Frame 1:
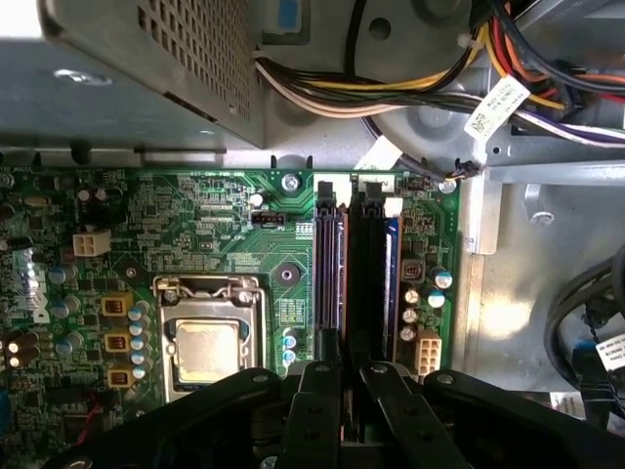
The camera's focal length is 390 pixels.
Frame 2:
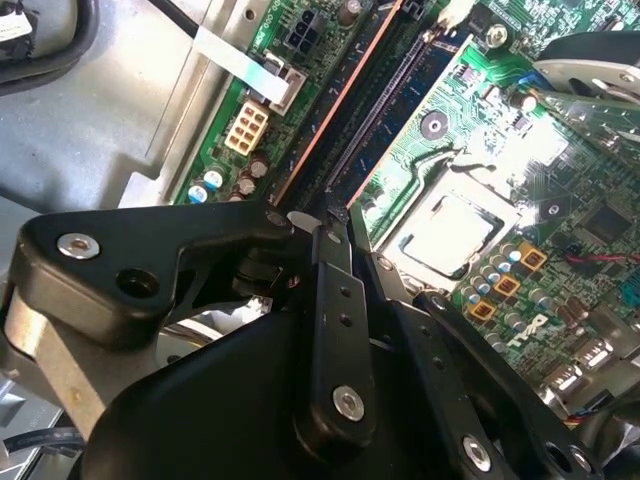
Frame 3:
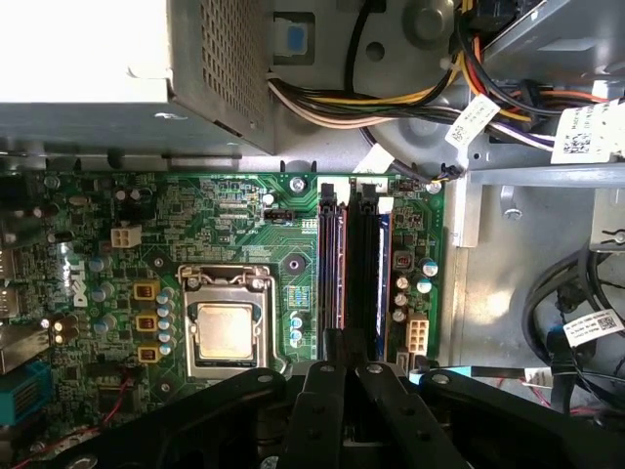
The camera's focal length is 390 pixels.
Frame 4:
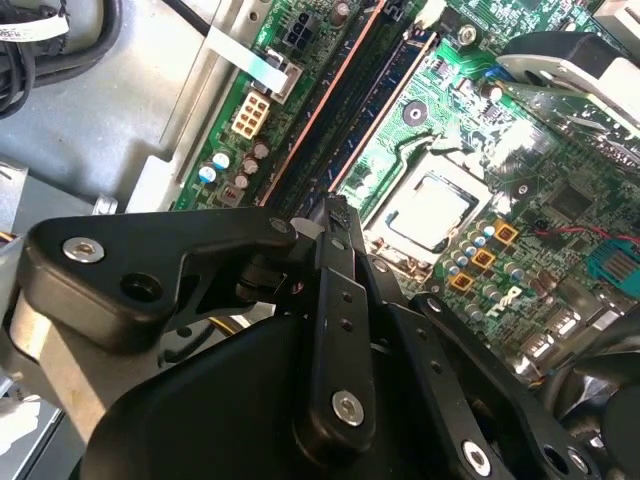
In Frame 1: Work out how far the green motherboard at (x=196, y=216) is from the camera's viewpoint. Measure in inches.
about 7.1 inches
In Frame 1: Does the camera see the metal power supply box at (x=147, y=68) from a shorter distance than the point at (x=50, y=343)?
yes
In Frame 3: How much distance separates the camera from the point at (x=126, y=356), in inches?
about 8.8 inches
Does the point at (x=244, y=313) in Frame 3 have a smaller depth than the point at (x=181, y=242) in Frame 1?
no
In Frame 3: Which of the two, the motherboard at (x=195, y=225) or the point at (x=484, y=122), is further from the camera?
the motherboard at (x=195, y=225)
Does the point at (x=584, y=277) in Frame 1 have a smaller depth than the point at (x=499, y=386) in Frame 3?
yes
